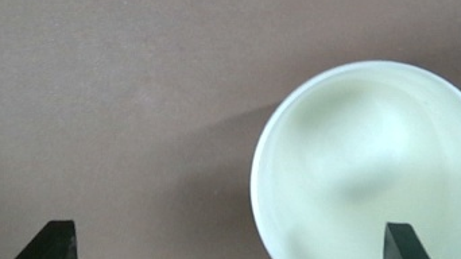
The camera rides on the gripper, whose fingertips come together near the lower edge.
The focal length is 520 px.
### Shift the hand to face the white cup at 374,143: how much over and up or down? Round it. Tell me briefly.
0.06 m to the right and 0.02 m up, roughly.

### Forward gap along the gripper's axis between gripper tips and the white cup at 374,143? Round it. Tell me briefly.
0.06 m or so.

